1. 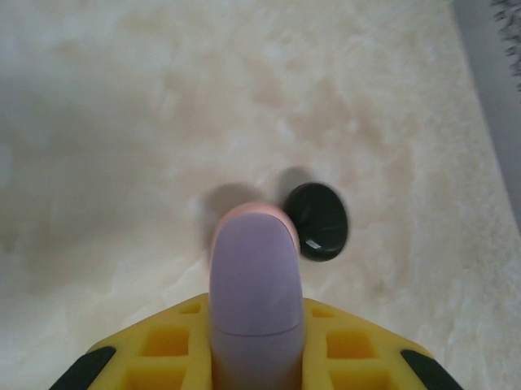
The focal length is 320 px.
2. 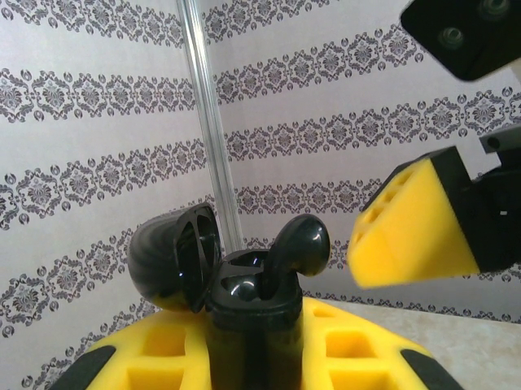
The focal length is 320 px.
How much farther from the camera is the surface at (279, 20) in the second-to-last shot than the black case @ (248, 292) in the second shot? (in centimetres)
16.2 centimetres.
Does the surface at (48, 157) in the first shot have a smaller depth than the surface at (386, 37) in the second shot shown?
Yes.
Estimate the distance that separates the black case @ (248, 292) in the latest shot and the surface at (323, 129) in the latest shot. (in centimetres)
About 61.5 centimetres.
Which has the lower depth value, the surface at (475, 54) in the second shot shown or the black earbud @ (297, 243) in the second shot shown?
The black earbud @ (297, 243) in the second shot shown.
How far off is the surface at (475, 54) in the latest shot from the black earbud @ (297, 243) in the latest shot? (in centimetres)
About 10.5 centimetres.
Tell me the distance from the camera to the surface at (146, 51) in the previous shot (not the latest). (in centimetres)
About 16.4 centimetres.
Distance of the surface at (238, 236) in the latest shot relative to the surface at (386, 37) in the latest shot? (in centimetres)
About 53.7 centimetres.
